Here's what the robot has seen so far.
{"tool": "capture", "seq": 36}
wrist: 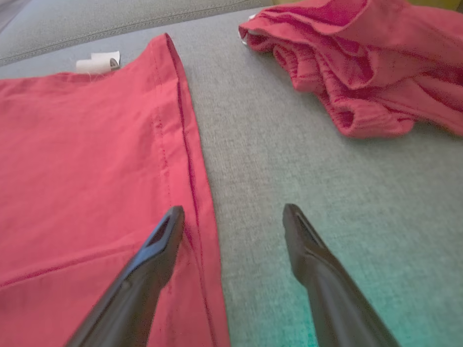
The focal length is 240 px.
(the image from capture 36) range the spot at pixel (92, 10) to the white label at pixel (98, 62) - 0.329 metres
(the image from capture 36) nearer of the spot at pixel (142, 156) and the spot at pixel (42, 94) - the spot at pixel (142, 156)
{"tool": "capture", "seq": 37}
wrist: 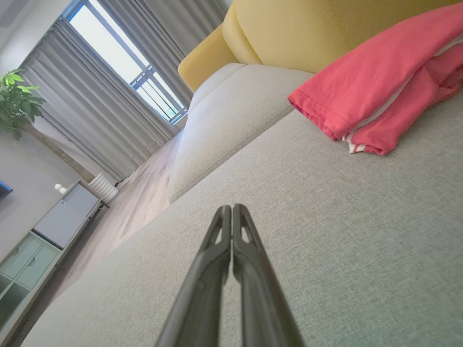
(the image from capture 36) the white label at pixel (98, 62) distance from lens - 0.189 metres
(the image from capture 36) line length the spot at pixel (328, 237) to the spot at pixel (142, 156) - 0.101 metres
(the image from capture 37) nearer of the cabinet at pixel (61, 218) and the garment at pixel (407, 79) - the garment
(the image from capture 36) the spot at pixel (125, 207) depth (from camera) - 0.116 metres
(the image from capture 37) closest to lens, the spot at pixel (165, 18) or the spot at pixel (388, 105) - the spot at pixel (388, 105)
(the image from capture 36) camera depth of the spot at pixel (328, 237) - 0.103 metres
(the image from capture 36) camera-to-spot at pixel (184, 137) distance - 0.138 metres
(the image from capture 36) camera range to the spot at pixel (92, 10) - 0.421 metres
